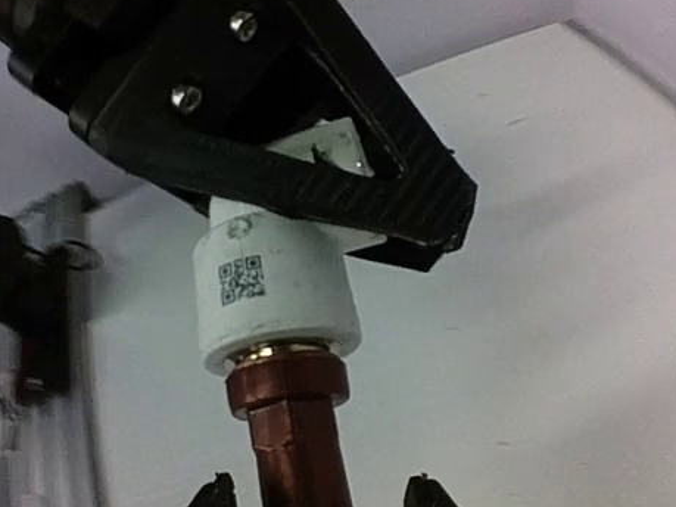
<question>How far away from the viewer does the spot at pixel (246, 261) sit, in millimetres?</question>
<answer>roughly 107 millimetres</answer>
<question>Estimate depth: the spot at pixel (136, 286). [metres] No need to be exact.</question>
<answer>roughly 0.56 metres</answer>
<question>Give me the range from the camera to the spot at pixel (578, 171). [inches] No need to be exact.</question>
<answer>roughly 18 inches</answer>
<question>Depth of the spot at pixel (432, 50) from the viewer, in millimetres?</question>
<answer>roughly 603 millimetres</answer>
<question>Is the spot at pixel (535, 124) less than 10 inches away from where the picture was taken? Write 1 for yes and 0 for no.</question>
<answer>0</answer>
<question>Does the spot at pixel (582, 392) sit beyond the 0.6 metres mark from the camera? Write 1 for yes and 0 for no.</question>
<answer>0</answer>
